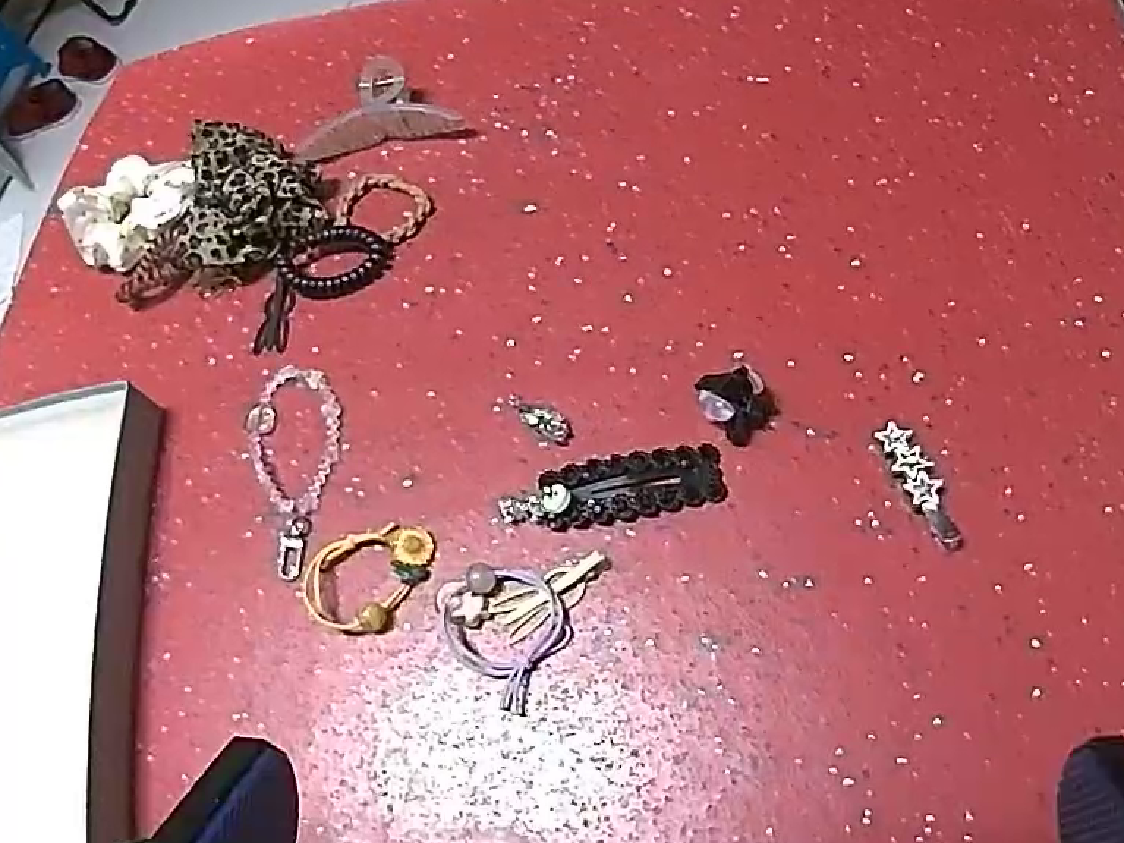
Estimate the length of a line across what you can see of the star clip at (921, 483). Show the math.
True span ~ 6.1 cm
Edges: (883, 427), (962, 542)
Span in the image = sqrt((962 - 883)**2 + (542 - 427)**2) = 140 px
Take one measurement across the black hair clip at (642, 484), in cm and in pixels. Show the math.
True span ~ 10.1 cm
Edges: (498, 512), (721, 469)
Span in the image = sqrt((721 - 498)**2 + (512 - 469)**2) = 227 px
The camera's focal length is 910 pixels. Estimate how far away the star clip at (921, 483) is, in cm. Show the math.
Depth = focal length * true span / span in the image = 910 * 6.1 / 140 = 39.6 cm
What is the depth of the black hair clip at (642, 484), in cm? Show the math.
Depth = focal length * true span / span in the image = 910 * 10.1 / 227 = 40.5 cm
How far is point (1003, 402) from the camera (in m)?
0.397
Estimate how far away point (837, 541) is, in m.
0.381
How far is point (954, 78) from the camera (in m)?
0.475
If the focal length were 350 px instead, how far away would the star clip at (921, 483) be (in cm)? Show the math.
Depth = focal length * true span / span in the image = 350 * 6.1 / 140 = 15.2 cm
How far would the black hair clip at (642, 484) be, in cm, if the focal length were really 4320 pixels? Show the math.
Depth = focal length * true span / span in the image = 4320 * 10.1 / 227 = 192.2 cm
